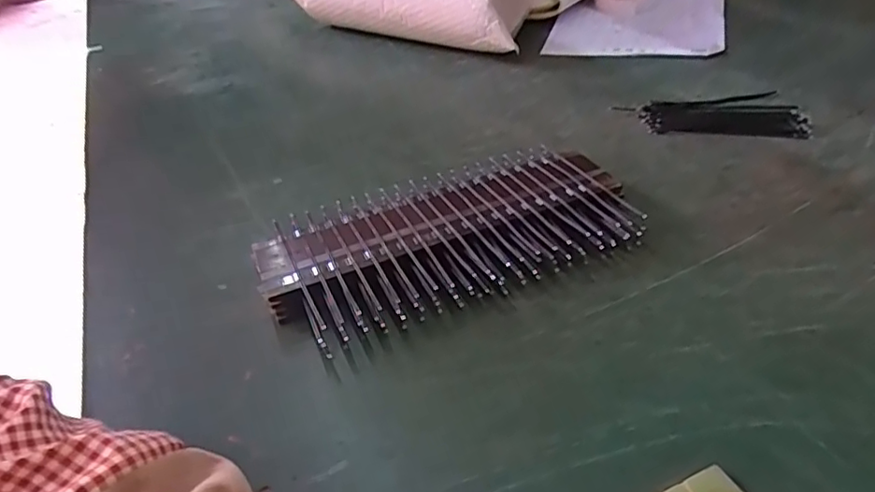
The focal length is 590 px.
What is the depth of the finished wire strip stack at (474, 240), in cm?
43.6
